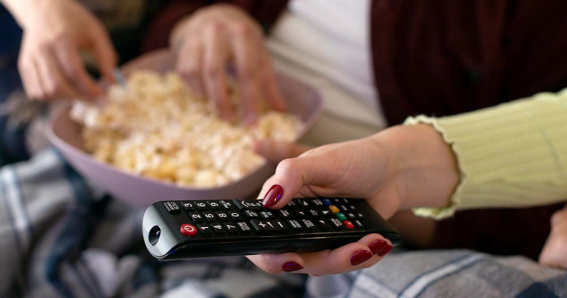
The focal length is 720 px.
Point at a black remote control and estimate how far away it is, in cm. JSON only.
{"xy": [258, 227], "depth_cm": 45.2}
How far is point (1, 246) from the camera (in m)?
0.655
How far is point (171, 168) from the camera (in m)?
0.651
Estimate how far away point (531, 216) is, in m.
0.669
